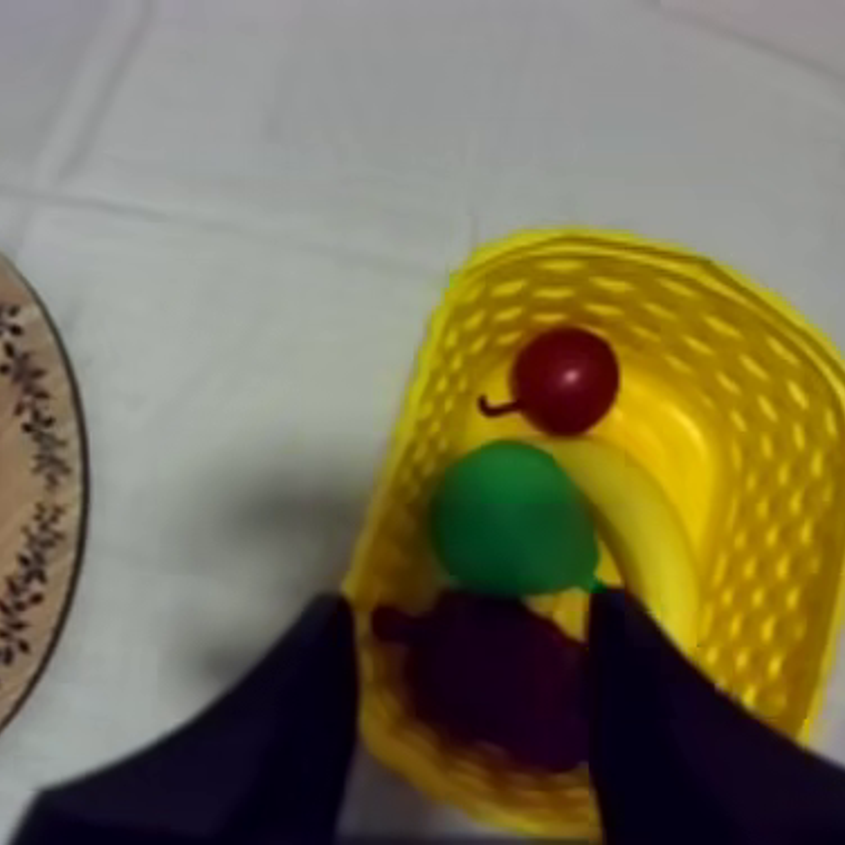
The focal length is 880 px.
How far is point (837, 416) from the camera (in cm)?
33.8
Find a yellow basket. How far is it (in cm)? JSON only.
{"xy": [740, 414], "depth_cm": 39.1}
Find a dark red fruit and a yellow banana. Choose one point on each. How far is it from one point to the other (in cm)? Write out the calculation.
Dark red fruit: pixel (567, 376), depth ≈ 37.0 cm
Yellow banana: pixel (641, 527), depth ≈ 37.3 cm
Gap across the image ≈ 7.2 cm
Depth gap = 37.3 − 37.0 = 0.3 cm
Distance = √(gap across the image² + depth gap²) = √(7.2² + 0.3²) = 7.2 cm
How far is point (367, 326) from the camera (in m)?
0.403
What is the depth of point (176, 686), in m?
0.353
